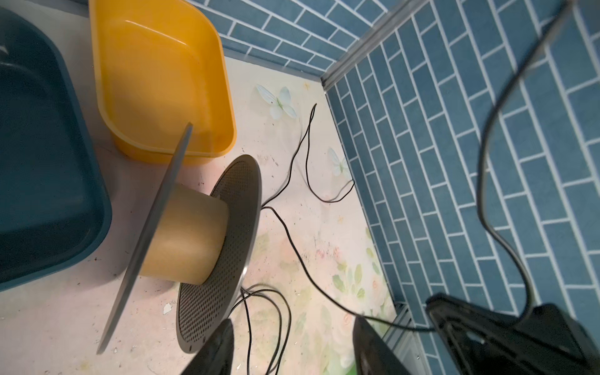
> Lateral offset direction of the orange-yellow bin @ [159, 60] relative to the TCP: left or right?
left
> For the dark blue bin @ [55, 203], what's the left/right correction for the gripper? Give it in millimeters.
left by 263mm
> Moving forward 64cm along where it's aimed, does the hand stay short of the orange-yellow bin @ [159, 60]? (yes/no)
no
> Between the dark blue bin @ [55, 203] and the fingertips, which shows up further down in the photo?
the fingertips
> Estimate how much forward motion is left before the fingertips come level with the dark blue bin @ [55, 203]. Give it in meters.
0.154m
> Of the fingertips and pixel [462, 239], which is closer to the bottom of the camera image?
the fingertips
